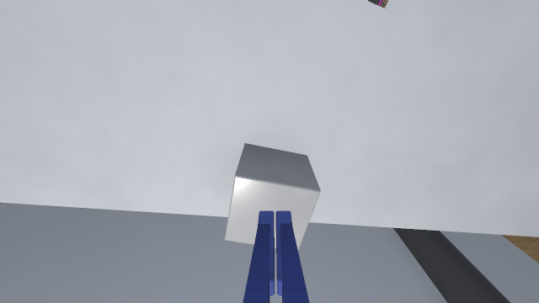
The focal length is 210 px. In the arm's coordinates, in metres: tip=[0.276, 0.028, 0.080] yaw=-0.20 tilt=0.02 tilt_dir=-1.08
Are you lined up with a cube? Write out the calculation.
Cube: at (270, 190)
Going straight down, the gripper lands at: (274, 203)
Error right in the image ~ -0.002 m
Error up in the image ~ 0.009 m
Image right, in the arm's axes = (cos(yaw), sin(yaw)) = (cos(-0.20), sin(-0.20)) = (0.980, -0.199)
Image up, in the arm's axes = (-sin(yaw), cos(yaw)) = (0.199, 0.980)
Move = error right * image right + error up * image up = -0.002 * (0.980, -0.199) + 0.009 * (0.199, 0.980) = (0.000, 0.009) m
New position = tip + move = (0.276, 0.028) + (0.000, 0.009) = (0.276, 0.037) m
Length of the move = sqrt(0.000**2 + 0.009**2) = 0.009 m
Lined up (within 0.02 m)? 0.009 < 0.02, so yes
